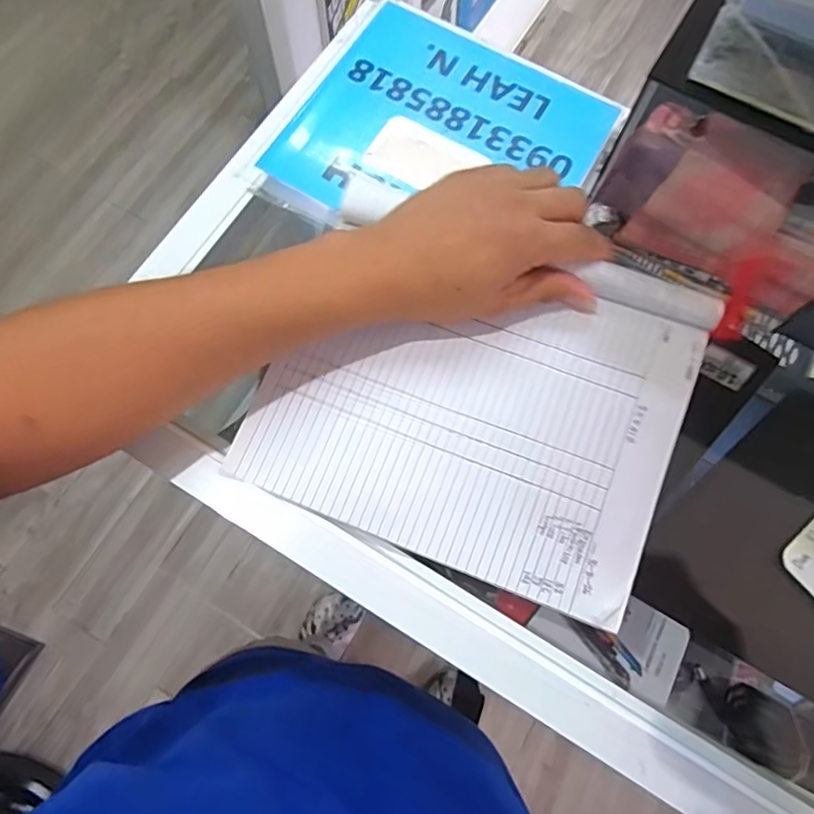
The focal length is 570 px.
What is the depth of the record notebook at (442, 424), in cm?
34.5
